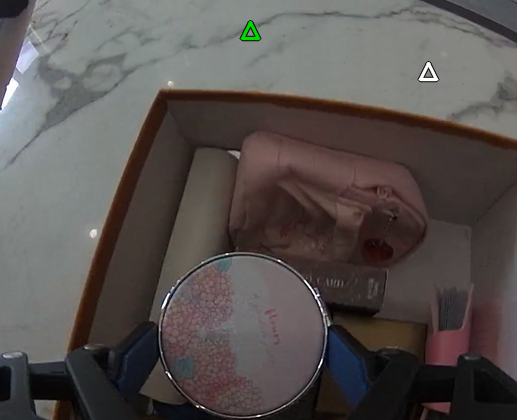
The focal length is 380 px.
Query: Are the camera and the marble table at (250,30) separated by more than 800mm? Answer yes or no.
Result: no
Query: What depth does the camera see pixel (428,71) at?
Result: 319mm
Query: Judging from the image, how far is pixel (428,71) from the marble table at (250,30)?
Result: 188mm
